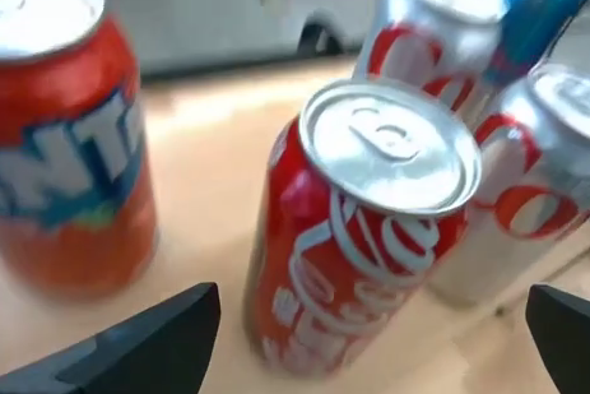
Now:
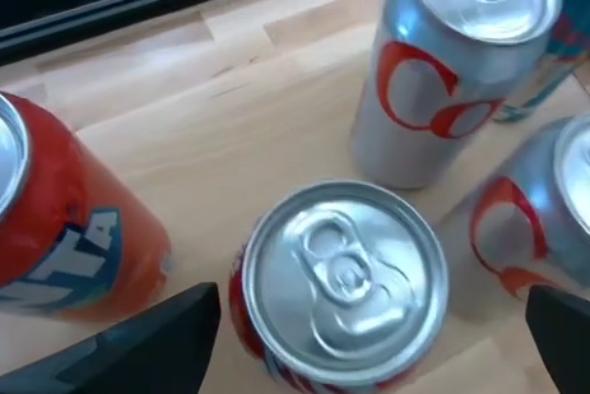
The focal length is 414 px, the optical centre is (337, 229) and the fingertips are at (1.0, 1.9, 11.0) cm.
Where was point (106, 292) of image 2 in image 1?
[110, 218]
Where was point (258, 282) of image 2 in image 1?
[311, 135]
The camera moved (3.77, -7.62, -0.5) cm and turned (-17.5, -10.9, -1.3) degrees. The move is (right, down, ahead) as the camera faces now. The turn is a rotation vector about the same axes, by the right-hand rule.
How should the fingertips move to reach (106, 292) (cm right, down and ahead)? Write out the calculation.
Same point in image 1: (110, 218)
Lens distortion: small
With the camera's turn undone = (110, 218) rotated by (17.5, 10.9, 1.3) degrees = (196, 88)
Shift in y = 88 - 292 = -204 px
Pixels from centre = 88 - 229 = -141 px
Depth = (focal length × move down - pixels from centre × move ahead) / shift = (414 × (-7.62) - (-141) × (-0.5)) / (-204) = (-3154.68 - 70.5) / (-204) = -3225.18 / (-204) = 15.8 cm
Right of the camera = (x - centre x) × depth / focal length = (106 - 337) × 15.8 / 414 = -8.8 cm
Down from the camera = (y - centre y) × depth / focal length = (292 - 229) × 15.8 / 414 = 2.4 cm
Offset = (right, down, depth) - fingertips = (-8.8, 2.4, 15.8) - (1.0, 1.9, 11.0) = (-9.8, 0.5, 4.8) cm
Between the fingers? no
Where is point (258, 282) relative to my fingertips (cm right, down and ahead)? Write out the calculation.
Same point in image 1: (311, 135)
Lens distortion: small
With the camera's turn undone = (311, 135) rotated by (17.5, 10.9, 1.3) degrees = (397, -14)
Shift in y = -14 - 282 = -296 px
Pixels from centre = -14 - 229 = -243 px
Depth = (focal length × move down - pixels from centre × move ahead) / shift = (414 × (-7.62) - (-243) × (-0.5)) / (-296) = (-3154.68 - 121.5) / (-296) = -3276.18 / (-296) = 11.1 cm
Right of the camera = (x - centre x) × depth / focal length = (258 - 337) × 11.1 / 414 = -2.1 cm
Down from the camera = (y - centre y) × depth / focal length = (282 - 229) × 11.1 / 414 = 1.4 cm
Offset = (right, down, depth) - fingertips = (-2.1, 1.4, 11.1) - (1.0, 1.9, 11.0) = (-3.1, -0.5, 0.1) cm
Between the fingers? maybe
